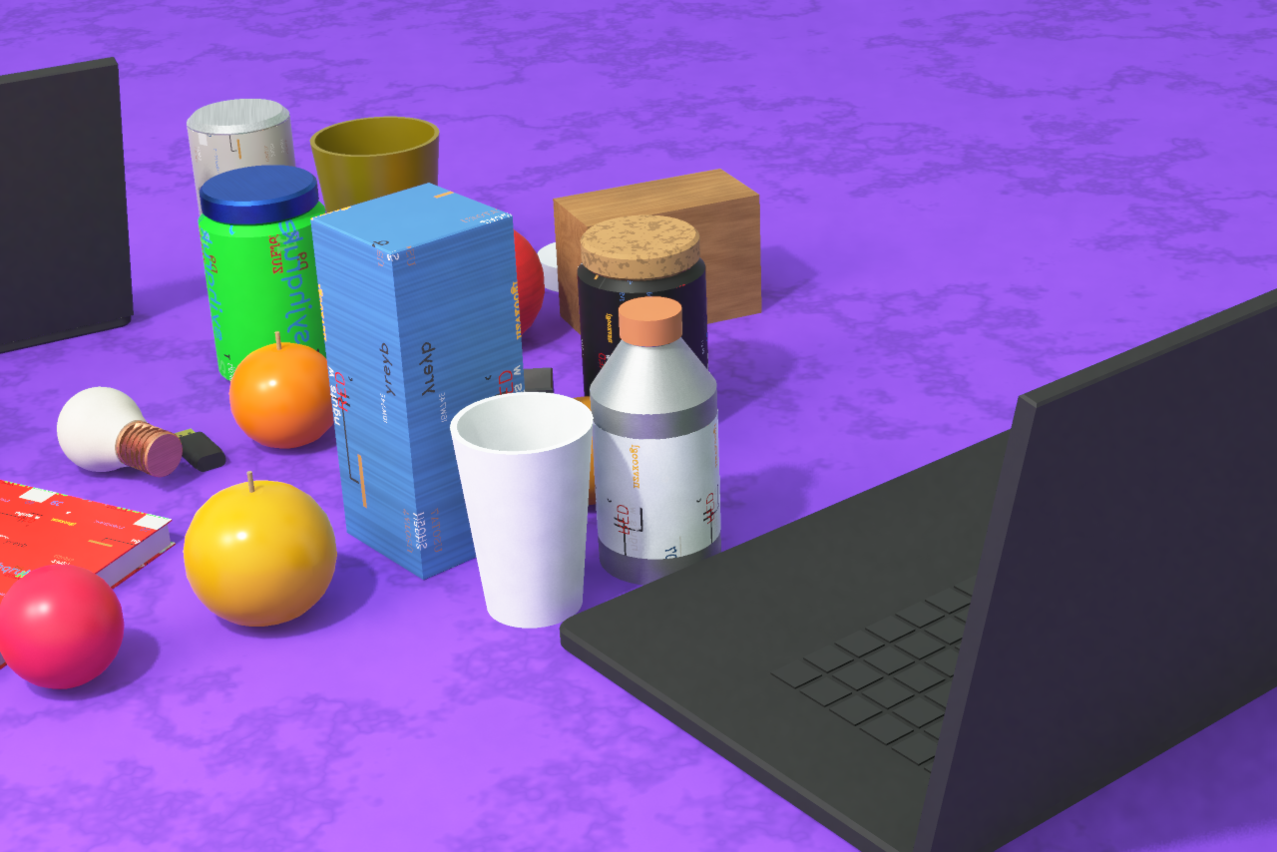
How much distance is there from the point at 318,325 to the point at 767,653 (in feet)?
1.380

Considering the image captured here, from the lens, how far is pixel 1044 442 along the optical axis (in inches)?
26.74

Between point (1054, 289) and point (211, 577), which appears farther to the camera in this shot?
point (1054, 289)

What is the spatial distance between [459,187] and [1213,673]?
33.15 inches

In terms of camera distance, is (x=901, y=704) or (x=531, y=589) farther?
(x=531, y=589)

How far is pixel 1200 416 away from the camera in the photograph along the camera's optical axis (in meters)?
0.738

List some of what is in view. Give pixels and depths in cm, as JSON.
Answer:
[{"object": "bottle", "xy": [654, 448], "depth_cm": 98.3}, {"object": "cup", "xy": [527, 502], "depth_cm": 94.7}]

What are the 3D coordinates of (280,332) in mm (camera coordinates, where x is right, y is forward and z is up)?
(-210, 1219, 55)

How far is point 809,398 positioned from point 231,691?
16.00 inches

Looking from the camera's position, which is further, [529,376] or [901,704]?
[529,376]

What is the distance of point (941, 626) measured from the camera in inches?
37.28

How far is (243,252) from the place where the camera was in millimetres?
1196

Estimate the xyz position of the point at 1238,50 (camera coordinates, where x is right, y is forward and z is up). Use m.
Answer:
(0.521, 1.803, 0.326)

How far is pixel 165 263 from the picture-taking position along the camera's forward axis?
144.1 centimetres

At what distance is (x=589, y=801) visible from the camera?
859mm

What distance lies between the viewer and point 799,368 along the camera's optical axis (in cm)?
124.0

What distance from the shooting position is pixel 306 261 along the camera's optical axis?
121.2 cm

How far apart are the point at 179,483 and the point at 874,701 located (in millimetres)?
437
